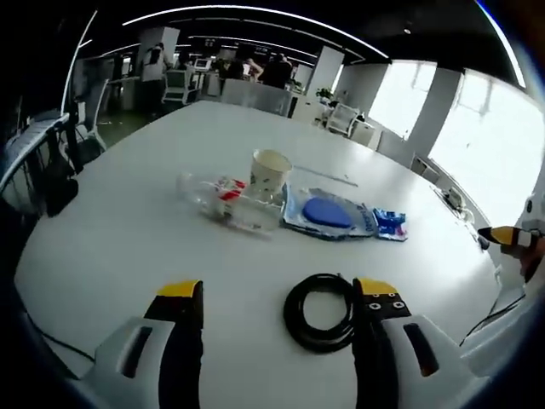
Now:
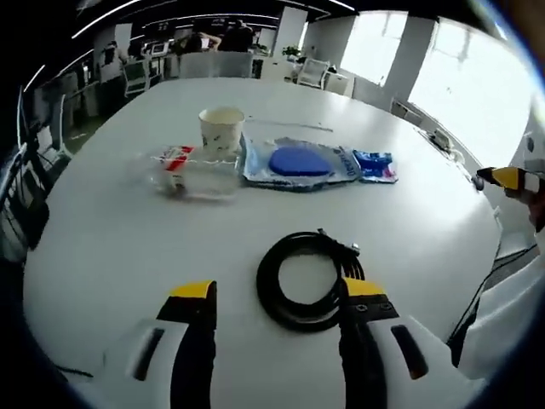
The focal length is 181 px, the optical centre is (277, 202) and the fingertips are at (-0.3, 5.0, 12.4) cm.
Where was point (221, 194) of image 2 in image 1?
[260, 229]
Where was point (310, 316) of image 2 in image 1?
[326, 339]
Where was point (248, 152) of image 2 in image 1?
[288, 198]
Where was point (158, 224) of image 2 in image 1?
[200, 243]
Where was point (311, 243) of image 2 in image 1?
[330, 283]
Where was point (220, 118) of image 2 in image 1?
[270, 164]
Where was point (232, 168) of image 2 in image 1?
[279, 211]
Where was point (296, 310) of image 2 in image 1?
[315, 333]
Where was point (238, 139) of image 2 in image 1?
[282, 185]
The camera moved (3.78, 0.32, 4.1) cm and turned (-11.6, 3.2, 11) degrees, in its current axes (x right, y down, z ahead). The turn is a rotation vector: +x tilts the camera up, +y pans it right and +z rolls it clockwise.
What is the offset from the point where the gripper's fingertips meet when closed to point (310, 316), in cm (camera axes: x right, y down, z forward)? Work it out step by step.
Match in image 1: (326, 339)
Lens distortion: too large to triangulate
Depth by eye ≈ 14.5 cm
Right of the camera ≈ 3.1 cm
Down from the camera ≈ 10.8 cm
From the fingertips = (right, down, depth) - fingertips = (3.1, 10.8, 14.5) - (-0.3, 5.0, 12.4) = (3.4, 5.8, 2.1) cm
Would the fingertips close on that exact spot? no
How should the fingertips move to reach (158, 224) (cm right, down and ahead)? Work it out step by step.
Match in image 1: (200, 243)
Lens distortion: too large to triangulate
Depth by eye ≈ 18.7 cm
Right of the camera ≈ -14.8 cm
Down from the camera ≈ 2.7 cm
From the fingertips = (right, down, depth) - fingertips = (-14.8, 2.7, 18.7) - (-0.3, 5.0, 12.4) = (-14.5, -2.3, 6.3) cm
Would the fingertips close on that exact spot? no
